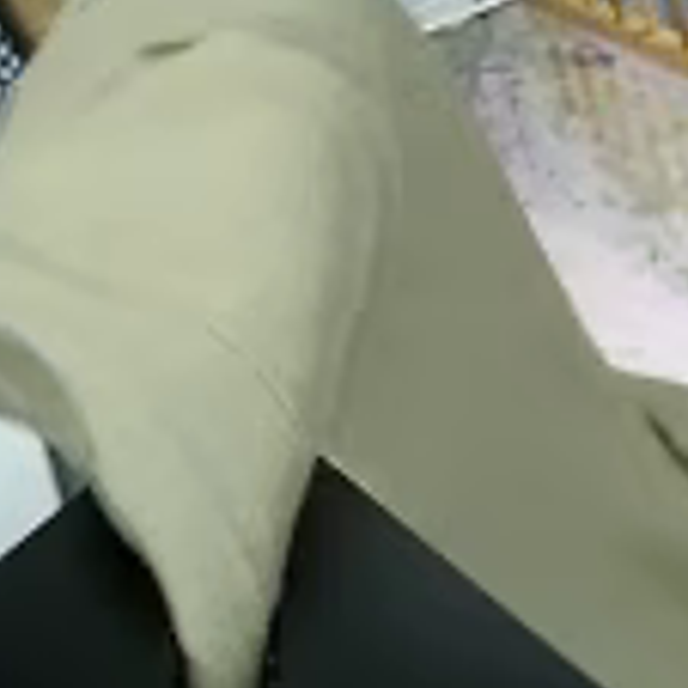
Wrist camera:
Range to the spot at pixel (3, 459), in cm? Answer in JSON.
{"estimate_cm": 82.3}
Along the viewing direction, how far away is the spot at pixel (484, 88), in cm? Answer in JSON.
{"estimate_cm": 101.3}
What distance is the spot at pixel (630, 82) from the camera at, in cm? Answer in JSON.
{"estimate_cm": 95.1}
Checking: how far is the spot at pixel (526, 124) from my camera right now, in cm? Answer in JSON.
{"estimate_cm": 94.5}
